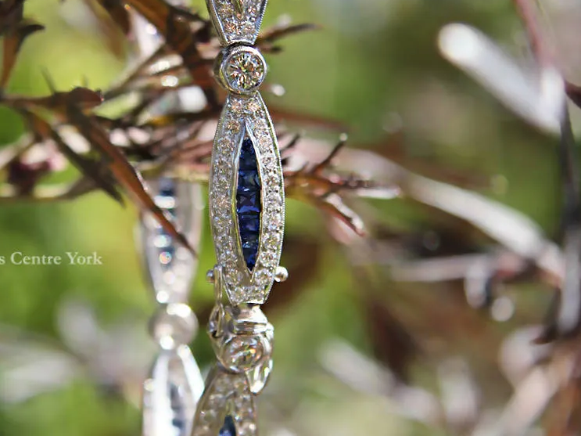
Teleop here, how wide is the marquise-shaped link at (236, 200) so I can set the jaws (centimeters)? 0.6
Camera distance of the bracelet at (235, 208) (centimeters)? 10.7
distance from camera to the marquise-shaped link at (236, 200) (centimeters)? 10.8
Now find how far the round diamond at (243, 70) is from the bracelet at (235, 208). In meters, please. 0.012
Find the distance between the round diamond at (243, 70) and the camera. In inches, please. 4.2
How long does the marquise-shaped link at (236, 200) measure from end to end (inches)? 0.7
